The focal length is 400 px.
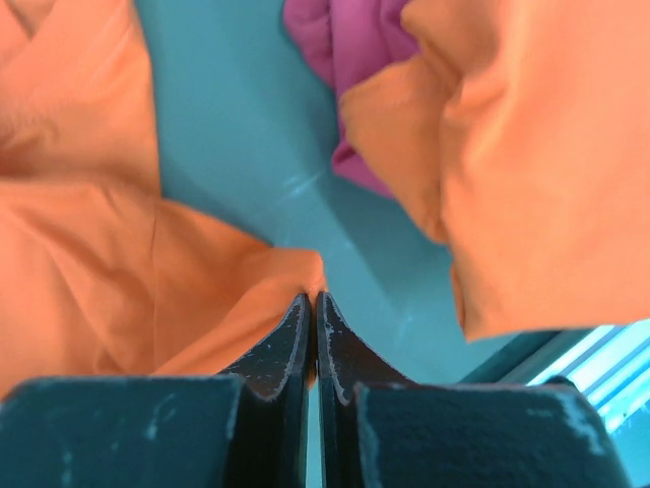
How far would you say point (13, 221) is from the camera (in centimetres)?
19.2

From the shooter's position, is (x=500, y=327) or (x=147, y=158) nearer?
(x=500, y=327)

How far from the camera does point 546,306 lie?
17.1 centimetres

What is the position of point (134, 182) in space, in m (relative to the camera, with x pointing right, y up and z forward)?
(-0.101, 0.034, 0.210)

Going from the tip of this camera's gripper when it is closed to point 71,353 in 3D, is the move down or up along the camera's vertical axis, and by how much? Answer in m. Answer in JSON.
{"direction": "down", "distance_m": 0.038}

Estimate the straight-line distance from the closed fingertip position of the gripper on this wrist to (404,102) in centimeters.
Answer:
9.2

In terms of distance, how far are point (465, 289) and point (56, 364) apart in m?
0.218

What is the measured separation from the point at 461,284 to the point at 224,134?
150 millimetres

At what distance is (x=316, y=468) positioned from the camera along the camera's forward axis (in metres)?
0.113

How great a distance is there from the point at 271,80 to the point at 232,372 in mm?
189

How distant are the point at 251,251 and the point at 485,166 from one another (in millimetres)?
135

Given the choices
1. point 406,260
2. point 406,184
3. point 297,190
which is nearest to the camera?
point 406,184

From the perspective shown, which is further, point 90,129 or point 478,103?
point 90,129

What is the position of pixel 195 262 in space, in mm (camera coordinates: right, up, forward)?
(-71, -8, 219)

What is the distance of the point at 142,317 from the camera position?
8.51 inches

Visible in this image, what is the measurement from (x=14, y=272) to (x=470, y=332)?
0.771 feet

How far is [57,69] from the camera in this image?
18.6 cm

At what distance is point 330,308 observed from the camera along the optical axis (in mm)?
125

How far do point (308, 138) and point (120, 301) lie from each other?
0.138 metres

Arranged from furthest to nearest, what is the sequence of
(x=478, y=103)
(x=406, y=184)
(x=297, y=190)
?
(x=297, y=190) → (x=406, y=184) → (x=478, y=103)

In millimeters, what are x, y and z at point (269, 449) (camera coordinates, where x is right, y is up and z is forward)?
(-7, -24, 48)

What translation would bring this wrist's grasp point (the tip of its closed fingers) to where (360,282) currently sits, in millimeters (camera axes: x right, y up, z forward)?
(27, -2, 110)

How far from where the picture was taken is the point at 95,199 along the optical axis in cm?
19.7

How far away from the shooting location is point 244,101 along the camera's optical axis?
8.81 inches

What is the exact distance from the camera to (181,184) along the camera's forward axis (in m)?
0.223

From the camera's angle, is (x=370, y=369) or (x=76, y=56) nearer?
(x=370, y=369)

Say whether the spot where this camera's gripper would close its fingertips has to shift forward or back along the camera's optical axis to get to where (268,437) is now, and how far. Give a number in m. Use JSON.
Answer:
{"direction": "back", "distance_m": 0.103}
